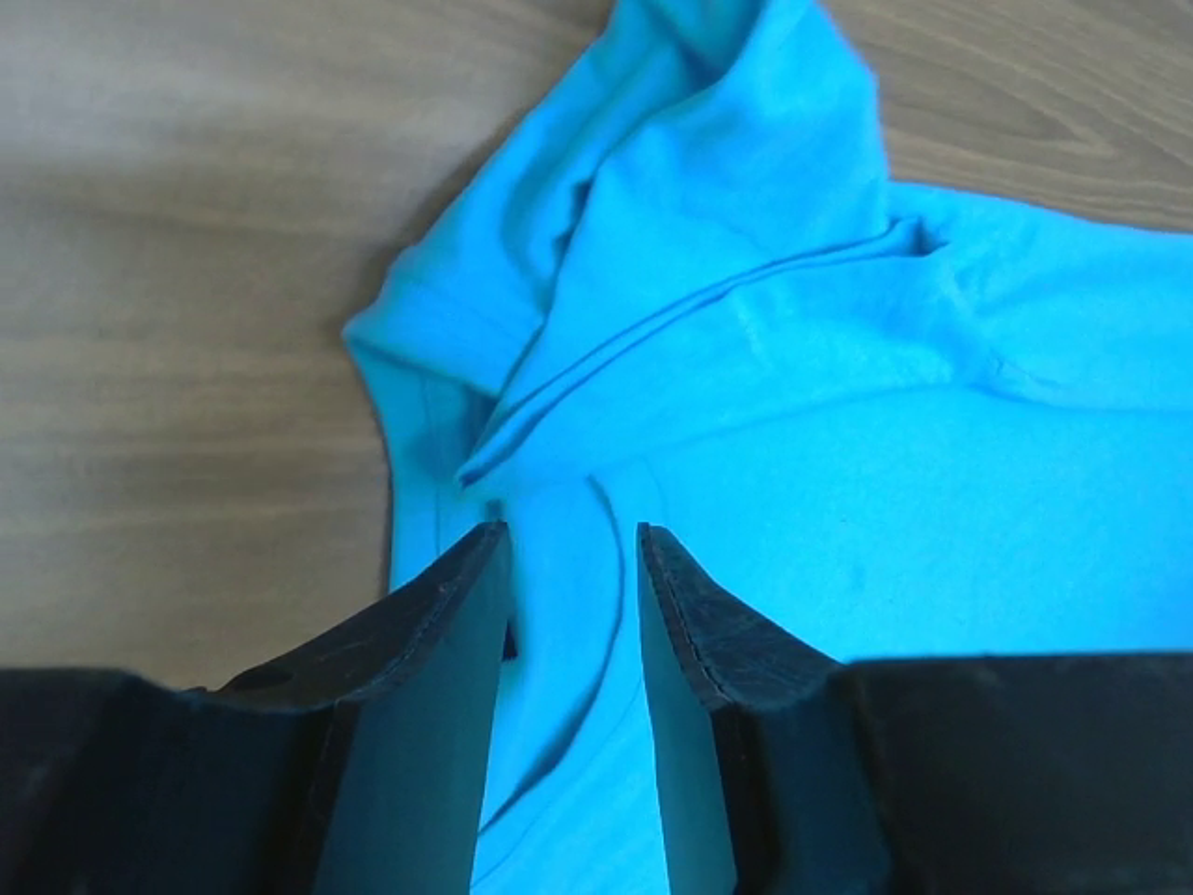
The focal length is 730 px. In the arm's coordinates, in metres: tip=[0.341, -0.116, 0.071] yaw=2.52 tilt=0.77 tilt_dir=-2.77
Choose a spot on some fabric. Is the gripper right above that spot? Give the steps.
Fabric: at (901, 401)
Going straight down, the gripper lands at: (508, 488)
Gap right in the image ≈ 0.159 m
Gap up in the image ≈ 0.003 m
Image right, in the arm's axes = (cos(yaw), sin(yaw)) = (cos(2.52), sin(2.52)) = (-0.813, 0.582)
Image up, in the arm's axes = (-sin(yaw), cos(yaw)) = (-0.582, -0.813)
Move = gap right * image right + gap up * image up = 0.159 * (-0.813, 0.582) + 0.003 * (-0.582, -0.813) = (-0.131, 0.090) m
Goal = tip + move = (0.341, -0.116) + (-0.131, 0.090) = (0.210, -0.026) m
Distance to move = sqrt((-0.131)^2 + 0.090^2) = 0.159 m
Lined up (within 0.02 m)? 0.159 >= 0.02, so no
